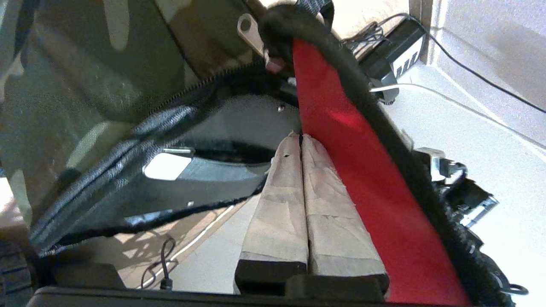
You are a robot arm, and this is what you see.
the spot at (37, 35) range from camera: 17 centimetres
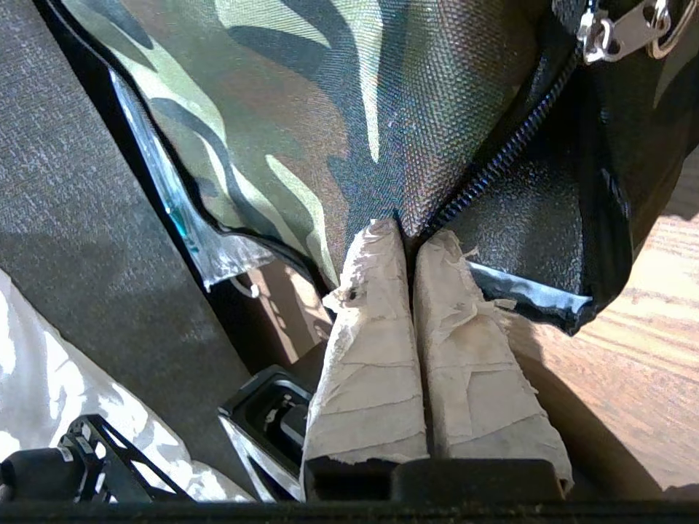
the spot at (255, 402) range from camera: 52 centimetres
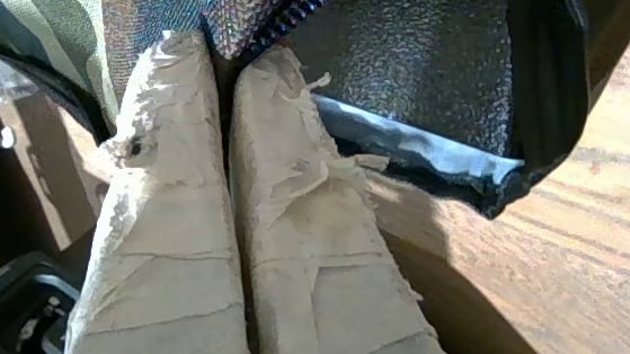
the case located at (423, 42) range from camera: 22 centimetres
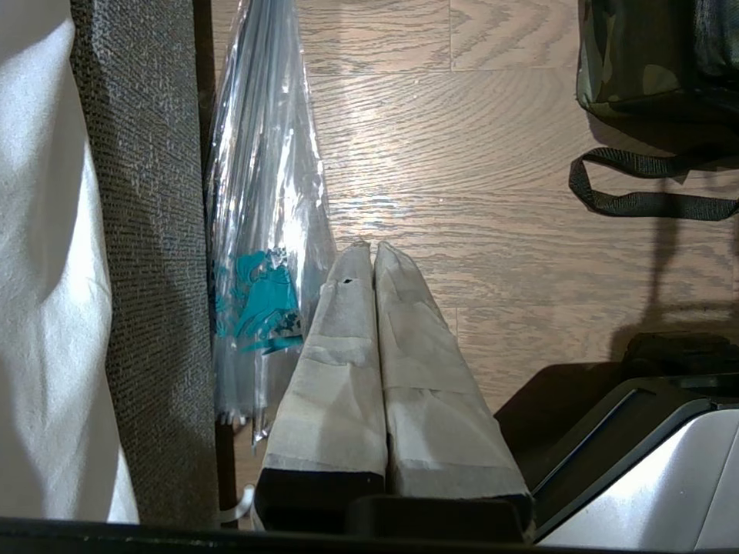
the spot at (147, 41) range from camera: 32 centimetres
